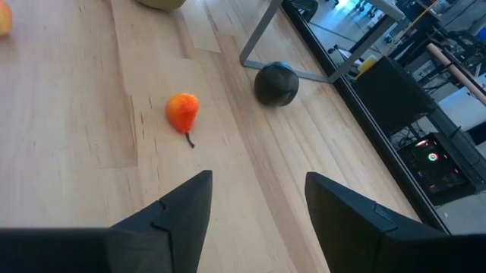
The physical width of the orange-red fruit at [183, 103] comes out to 2.7 centimetres.
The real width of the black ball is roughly 5.6 centimetres.
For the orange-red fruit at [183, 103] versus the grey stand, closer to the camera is the orange-red fruit.
